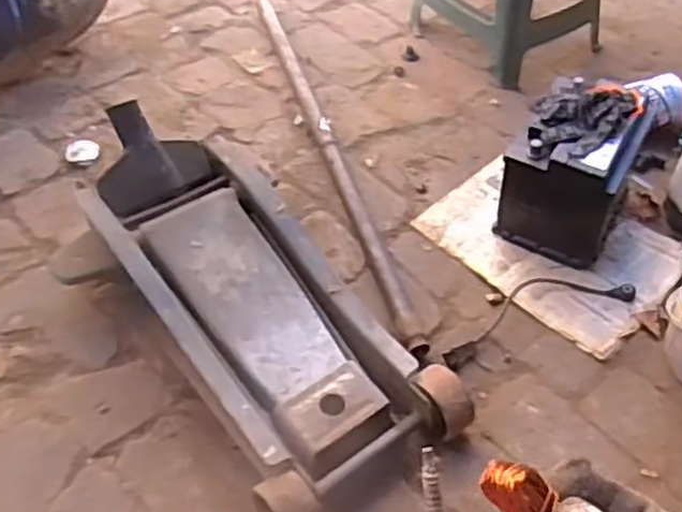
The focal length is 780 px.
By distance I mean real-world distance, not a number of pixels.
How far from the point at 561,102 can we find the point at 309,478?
608mm

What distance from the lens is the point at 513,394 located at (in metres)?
1.01

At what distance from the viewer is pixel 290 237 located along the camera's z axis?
1037mm

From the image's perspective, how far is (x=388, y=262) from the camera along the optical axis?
1.12 meters

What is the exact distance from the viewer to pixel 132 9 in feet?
5.13

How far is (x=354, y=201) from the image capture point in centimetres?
120.9

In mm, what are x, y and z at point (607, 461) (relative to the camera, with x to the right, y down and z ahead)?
(337, 259, 944)

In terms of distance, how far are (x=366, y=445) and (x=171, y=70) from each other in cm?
85.2

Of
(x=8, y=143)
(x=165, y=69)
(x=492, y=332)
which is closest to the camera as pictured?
(x=492, y=332)

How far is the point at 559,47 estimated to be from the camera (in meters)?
1.48

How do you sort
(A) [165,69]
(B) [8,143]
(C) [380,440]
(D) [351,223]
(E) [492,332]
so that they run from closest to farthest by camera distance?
(C) [380,440], (E) [492,332], (D) [351,223], (B) [8,143], (A) [165,69]

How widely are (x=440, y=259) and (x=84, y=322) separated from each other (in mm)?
492

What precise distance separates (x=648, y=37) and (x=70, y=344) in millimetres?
1204

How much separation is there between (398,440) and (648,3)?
1163mm

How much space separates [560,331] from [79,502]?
0.63m

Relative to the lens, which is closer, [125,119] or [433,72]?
[125,119]

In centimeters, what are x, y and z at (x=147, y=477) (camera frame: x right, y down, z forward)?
(-21.4, 25.3, 95.1)

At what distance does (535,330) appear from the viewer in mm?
1064

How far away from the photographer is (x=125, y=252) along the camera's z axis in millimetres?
980

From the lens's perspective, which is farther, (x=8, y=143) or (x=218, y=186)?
(x=8, y=143)

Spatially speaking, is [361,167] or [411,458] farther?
[361,167]

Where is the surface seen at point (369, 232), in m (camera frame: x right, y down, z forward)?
(0.047, -0.035, 1.164)

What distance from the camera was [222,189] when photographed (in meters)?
1.08
